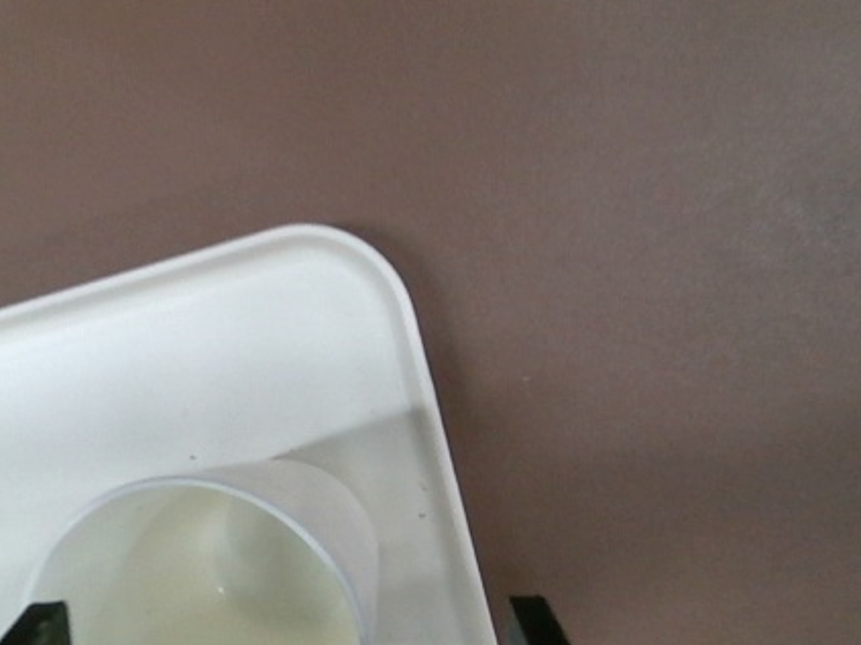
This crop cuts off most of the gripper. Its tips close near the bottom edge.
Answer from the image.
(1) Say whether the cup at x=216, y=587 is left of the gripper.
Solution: Yep
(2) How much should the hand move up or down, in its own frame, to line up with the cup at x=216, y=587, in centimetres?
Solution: Down: 3 cm.
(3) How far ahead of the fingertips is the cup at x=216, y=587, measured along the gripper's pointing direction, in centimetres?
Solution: 7 cm.
